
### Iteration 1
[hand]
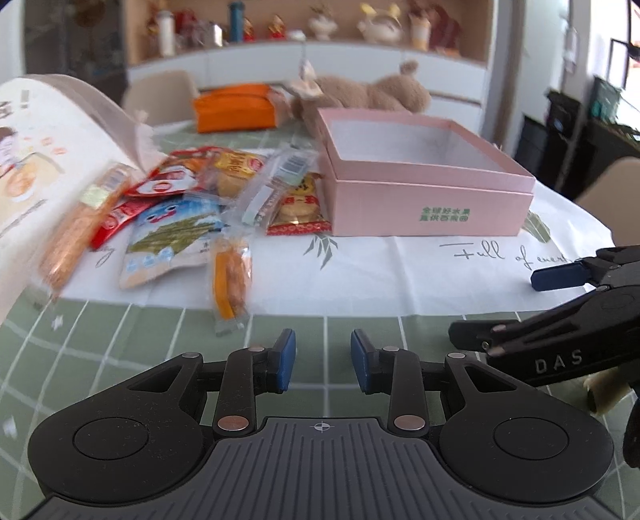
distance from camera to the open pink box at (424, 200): 22.4 centimeters
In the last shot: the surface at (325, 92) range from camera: 40.1 centimeters
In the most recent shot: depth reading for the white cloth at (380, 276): 21.2 centimeters

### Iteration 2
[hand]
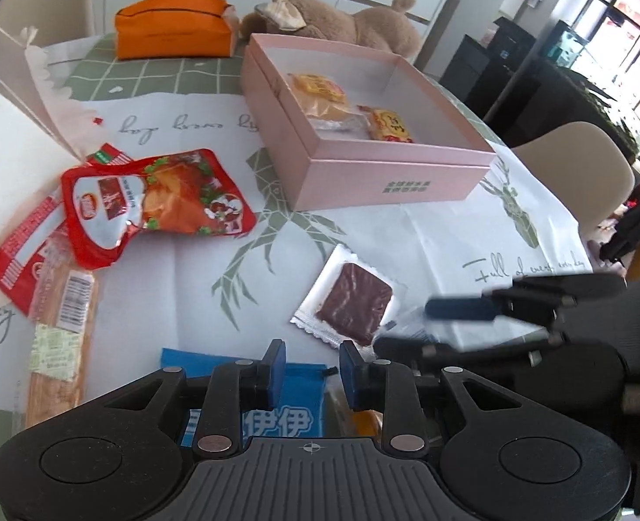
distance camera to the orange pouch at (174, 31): 28.9 centimeters

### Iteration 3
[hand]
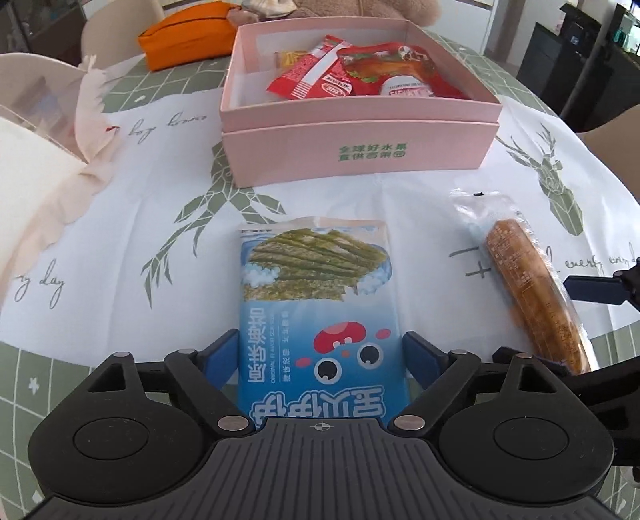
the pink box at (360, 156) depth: 19.3 centimeters
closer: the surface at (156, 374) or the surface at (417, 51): the surface at (156, 374)
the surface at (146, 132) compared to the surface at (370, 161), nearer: the surface at (370, 161)
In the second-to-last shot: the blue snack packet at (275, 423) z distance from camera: 14.6 centimeters
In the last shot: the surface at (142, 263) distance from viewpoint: 18.0 centimeters
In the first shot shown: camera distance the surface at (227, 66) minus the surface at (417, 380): 93.5 centimeters
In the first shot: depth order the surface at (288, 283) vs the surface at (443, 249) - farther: the surface at (443, 249)
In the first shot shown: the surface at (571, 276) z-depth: 16.2 centimeters
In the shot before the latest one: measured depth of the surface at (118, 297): 16.6 centimeters
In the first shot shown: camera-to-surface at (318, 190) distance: 27.0 centimeters
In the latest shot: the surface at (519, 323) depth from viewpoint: 15.9 centimeters
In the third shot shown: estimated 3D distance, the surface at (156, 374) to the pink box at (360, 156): 17.6 centimeters
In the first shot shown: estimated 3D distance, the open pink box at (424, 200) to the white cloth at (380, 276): 7.2 centimeters
